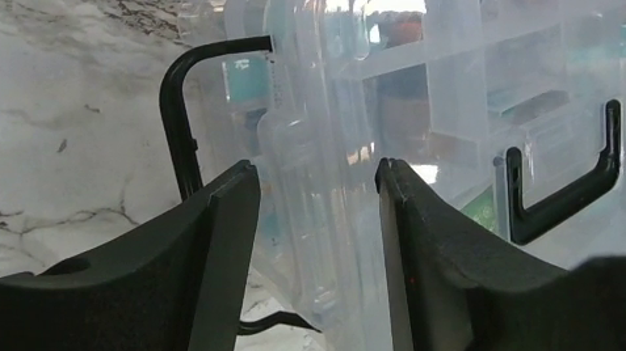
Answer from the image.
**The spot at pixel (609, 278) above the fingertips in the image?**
no

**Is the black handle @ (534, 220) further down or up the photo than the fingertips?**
down

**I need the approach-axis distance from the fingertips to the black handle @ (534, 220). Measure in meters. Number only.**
0.009

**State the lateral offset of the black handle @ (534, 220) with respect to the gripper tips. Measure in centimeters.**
right 8.0

